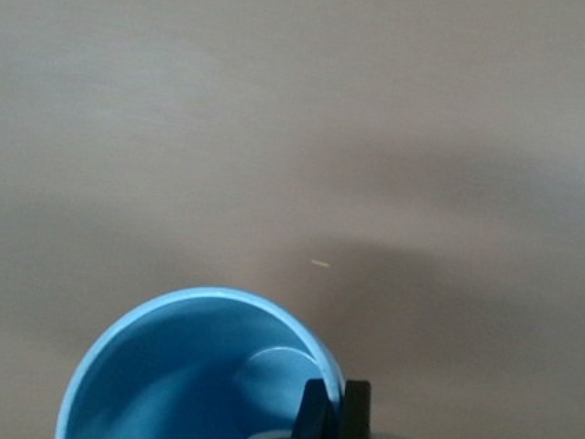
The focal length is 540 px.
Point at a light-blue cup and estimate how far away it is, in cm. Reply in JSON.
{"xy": [203, 369], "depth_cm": 19.9}
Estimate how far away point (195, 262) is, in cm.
29.2
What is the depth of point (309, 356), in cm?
21.8
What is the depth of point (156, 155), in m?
0.282
